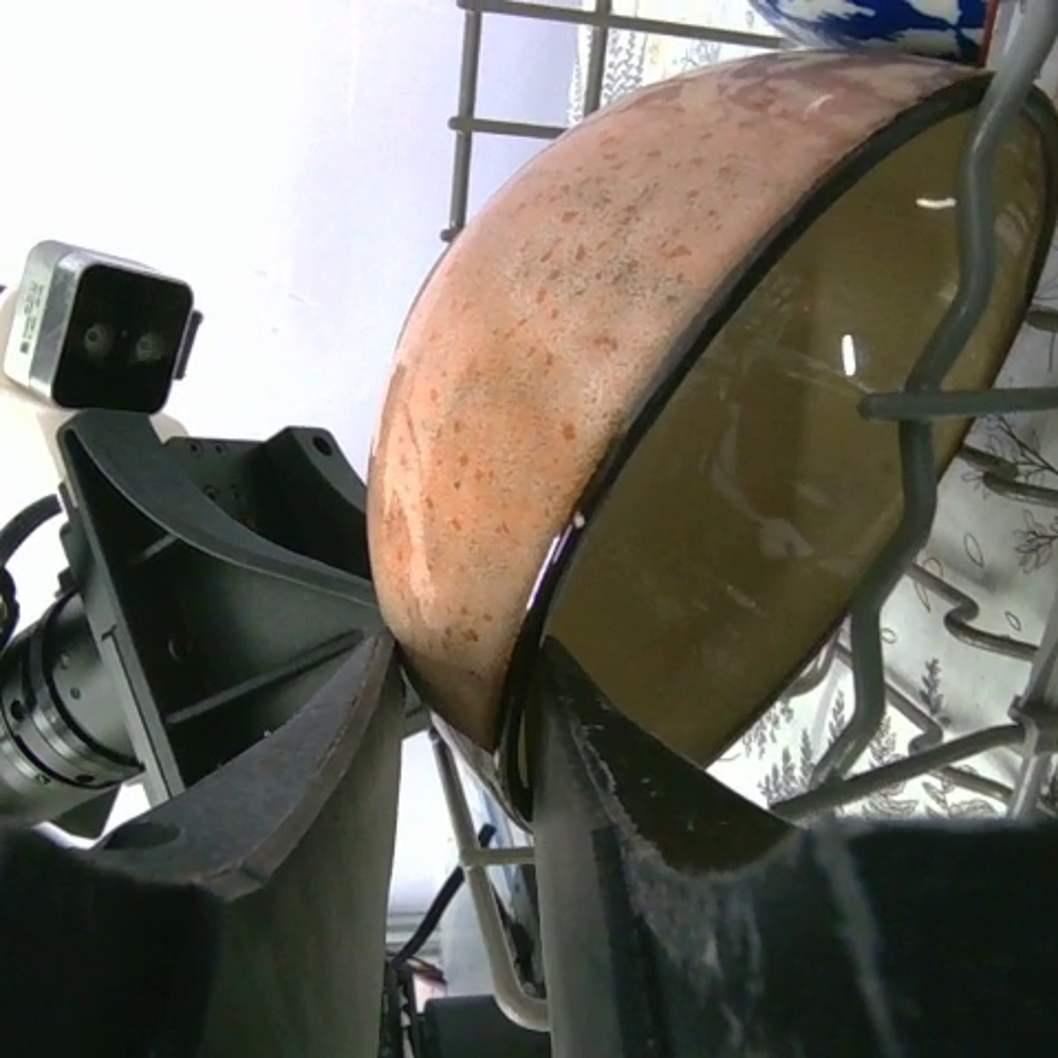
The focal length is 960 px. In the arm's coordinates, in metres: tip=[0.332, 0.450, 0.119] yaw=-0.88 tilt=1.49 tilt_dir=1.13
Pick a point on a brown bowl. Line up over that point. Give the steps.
Brown bowl: at (691, 287)
Where the gripper would land: (1056, 667)
Gap right in the picture: about 0.059 m (measured in the arm's xy plane; from this camera angle, the point appears left of the landing spot)
Gap up in the picture: about 0.033 m
Picture right, in the arm's axes = (cos(yaw), sin(yaw)) = (cos(-0.88), sin(-0.88)) = (0.637, -0.771)
Picture up, in the arm's axes = (-sin(yaw), cos(yaw)) = (0.771, 0.637)
Move = gap right * picture right + gap up * picture up = 0.059 * (0.637, -0.771) + 0.033 * (0.771, 0.637) = (0.063, -0.024) m
Target = tip + move = (0.332, 0.450) + (0.063, -0.024) = (0.395, 0.426) m
Length of the move = sqrt(0.063^2 + (-0.024)^2) = 0.067 m
Lined up to begin with (within 0.02 m)? 0.067 >= 0.02, so no
